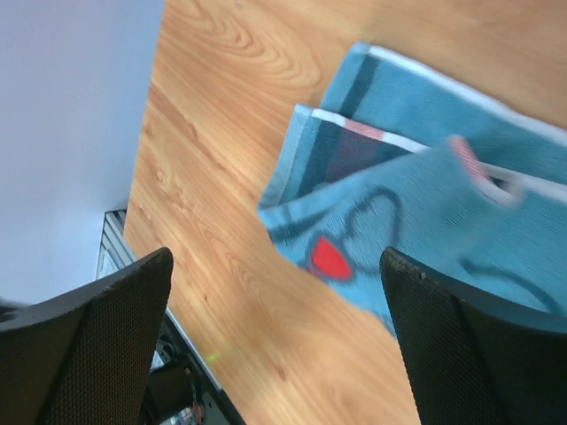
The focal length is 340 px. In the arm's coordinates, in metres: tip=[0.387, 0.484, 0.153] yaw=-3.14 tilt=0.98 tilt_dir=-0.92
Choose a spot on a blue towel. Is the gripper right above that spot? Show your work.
Blue towel: pixel (357, 188)
Going straight down, the gripper lands at: (354, 234)
Gap right in the picture ≈ -0.005 m
Gap up in the picture ≈ 0.026 m
Picture right, in the arm's axes = (cos(yaw), sin(yaw)) = (cos(-3.14), sin(-3.14)) = (-1.000, -0.002)
Picture up, in the arm's axes = (-sin(yaw), cos(yaw)) = (0.002, -1.000)
Move = gap right × picture right + gap up × picture up = -0.005 × (-1.000, -0.002) + 0.026 × (0.002, -1.000) = (0.005, -0.026) m
Goal = tip + move = (0.387, 0.484) + (0.005, -0.026) = (0.392, 0.458) m
Length of the move = √(0.005² + (-0.026)²) = 0.026 m
Lined up (within 0.02 m)? 0.026 ≥ 0.02, so no
